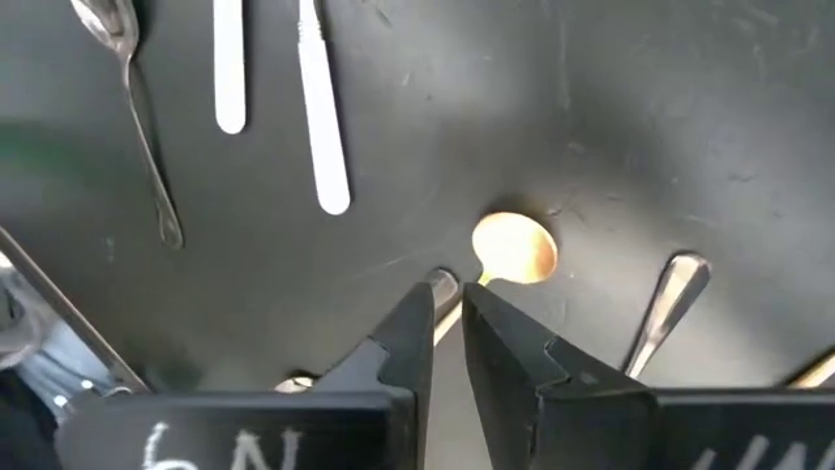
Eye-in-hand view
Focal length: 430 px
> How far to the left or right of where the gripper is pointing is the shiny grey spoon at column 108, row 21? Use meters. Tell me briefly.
0.17 m left, roughly.
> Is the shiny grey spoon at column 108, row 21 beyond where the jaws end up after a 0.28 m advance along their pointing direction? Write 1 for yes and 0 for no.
0
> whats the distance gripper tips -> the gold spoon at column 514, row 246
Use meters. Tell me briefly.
0.09 m away.
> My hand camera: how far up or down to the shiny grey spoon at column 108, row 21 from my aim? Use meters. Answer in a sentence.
You need 0.08 m up.
